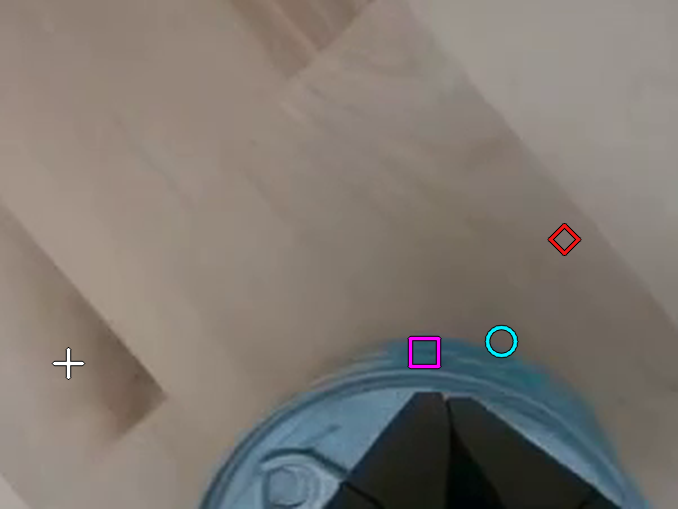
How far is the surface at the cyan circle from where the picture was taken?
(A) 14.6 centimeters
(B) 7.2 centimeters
(A)
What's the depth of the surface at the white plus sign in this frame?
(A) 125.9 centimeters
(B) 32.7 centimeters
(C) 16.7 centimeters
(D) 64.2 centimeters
(C)
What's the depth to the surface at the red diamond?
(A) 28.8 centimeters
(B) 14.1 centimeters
(B)
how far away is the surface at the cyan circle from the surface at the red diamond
2.4 centimeters
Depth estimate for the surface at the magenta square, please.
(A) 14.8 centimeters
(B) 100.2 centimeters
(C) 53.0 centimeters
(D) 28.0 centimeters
(A)
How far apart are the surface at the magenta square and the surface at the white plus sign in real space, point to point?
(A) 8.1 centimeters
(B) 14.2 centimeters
(A)
